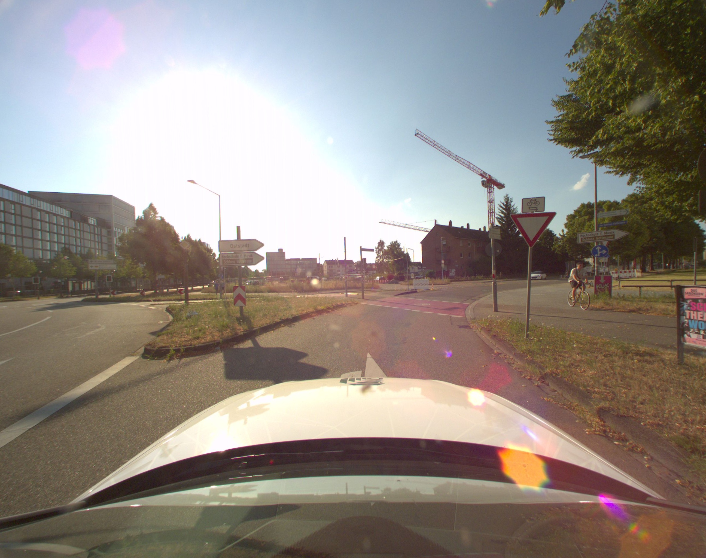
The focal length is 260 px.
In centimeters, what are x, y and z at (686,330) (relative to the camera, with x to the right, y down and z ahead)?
(494, 78, 397)

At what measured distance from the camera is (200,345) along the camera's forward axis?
578cm

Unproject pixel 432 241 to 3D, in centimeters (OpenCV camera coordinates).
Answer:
(1797, -842, 6329)

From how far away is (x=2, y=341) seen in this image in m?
7.43

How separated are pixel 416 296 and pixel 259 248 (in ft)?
36.9

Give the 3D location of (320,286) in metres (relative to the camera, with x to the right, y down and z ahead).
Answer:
(-4.36, 1.06, 30.85)

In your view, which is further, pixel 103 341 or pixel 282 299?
pixel 282 299

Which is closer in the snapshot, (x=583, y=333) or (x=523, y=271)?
(x=583, y=333)

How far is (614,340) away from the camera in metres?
4.84

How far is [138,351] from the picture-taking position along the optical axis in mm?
5951

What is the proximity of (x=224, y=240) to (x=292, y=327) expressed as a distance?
4.59 meters

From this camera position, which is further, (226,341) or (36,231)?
(36,231)

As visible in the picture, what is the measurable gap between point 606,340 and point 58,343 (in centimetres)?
1277

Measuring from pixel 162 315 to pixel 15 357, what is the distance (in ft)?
23.6

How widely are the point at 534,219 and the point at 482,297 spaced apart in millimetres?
11638

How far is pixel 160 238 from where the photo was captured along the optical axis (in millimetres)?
41972

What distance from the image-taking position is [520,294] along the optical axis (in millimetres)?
16986

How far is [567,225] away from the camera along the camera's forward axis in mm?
69984

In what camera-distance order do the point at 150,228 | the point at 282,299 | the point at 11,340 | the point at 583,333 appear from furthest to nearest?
1. the point at 150,228
2. the point at 282,299
3. the point at 11,340
4. the point at 583,333

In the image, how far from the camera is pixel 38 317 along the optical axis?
12.8 m

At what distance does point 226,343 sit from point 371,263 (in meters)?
29.5

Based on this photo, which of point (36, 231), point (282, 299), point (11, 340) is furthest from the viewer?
point (36, 231)

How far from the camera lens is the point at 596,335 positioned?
5.52 meters
